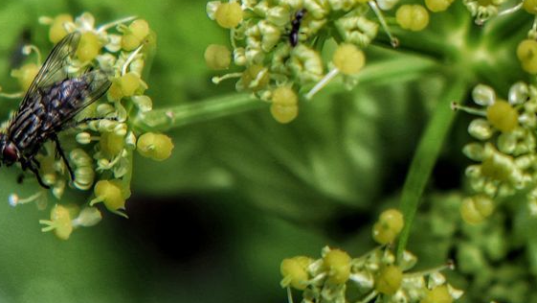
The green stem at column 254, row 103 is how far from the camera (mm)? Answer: 91
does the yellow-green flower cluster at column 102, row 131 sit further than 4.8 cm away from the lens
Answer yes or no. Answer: Yes.
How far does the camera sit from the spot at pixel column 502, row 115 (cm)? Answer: 8.7
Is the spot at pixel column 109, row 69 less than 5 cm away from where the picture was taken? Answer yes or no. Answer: No.
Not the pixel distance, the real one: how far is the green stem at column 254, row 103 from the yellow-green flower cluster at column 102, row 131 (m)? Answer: 0.008
